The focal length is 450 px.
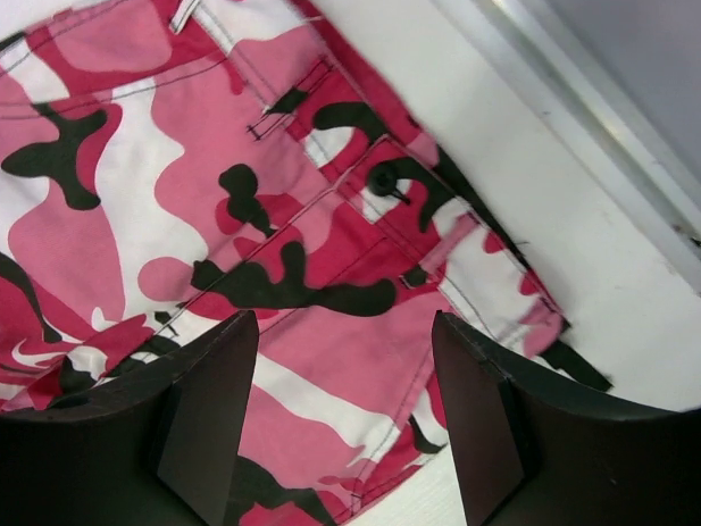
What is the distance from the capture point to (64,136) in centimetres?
25.5

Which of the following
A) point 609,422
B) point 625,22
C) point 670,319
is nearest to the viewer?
point 609,422

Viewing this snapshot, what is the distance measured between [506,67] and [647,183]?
109mm

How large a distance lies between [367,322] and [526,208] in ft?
0.388

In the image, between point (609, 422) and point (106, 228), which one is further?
point (106, 228)

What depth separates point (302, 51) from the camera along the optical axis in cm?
24.7

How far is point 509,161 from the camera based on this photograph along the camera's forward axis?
0.263 m

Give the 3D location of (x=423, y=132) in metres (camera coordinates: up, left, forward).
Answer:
(0.076, -0.042, 0.259)

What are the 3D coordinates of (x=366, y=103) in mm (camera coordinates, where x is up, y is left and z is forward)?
(91, -9, 255)

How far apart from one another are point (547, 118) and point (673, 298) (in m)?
0.136

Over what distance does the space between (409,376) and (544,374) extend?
0.204m

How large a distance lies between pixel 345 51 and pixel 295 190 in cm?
8.3

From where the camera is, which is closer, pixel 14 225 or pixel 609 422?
pixel 609 422

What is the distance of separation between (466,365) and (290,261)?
0.608ft

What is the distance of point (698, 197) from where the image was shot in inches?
10.51

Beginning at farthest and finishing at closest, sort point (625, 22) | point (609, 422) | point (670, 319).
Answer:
point (670, 319)
point (625, 22)
point (609, 422)

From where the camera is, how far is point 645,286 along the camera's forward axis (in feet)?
0.902

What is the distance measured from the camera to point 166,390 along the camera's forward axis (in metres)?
0.081

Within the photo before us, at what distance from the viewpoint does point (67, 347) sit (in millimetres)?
266

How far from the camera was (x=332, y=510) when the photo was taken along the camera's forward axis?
32.6 cm

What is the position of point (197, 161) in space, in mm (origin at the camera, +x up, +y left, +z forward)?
(59, 89, 257)

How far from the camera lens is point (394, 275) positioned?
27.6 cm
